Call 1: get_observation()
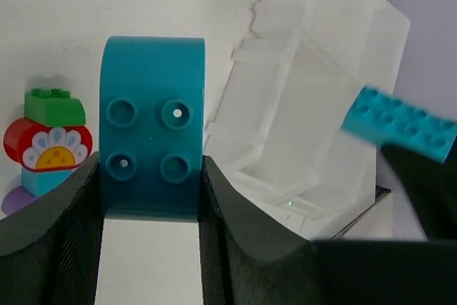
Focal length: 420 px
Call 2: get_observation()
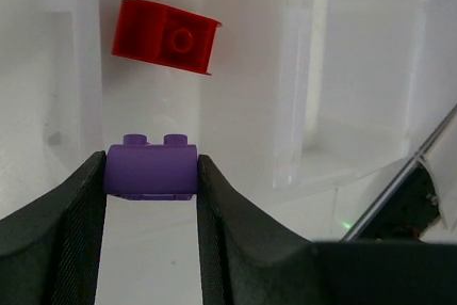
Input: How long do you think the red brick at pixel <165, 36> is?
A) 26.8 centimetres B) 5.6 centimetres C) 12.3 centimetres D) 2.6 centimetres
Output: B
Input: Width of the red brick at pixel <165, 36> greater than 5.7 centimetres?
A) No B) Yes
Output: A
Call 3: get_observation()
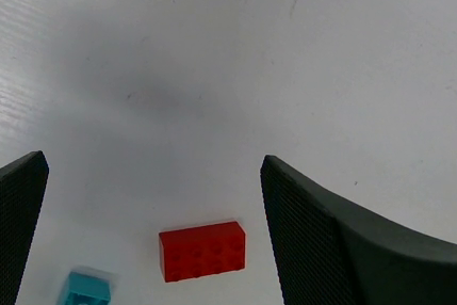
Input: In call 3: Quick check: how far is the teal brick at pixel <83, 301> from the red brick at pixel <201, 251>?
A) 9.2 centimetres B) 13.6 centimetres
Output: A
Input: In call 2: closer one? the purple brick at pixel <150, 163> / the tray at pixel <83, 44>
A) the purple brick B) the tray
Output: A
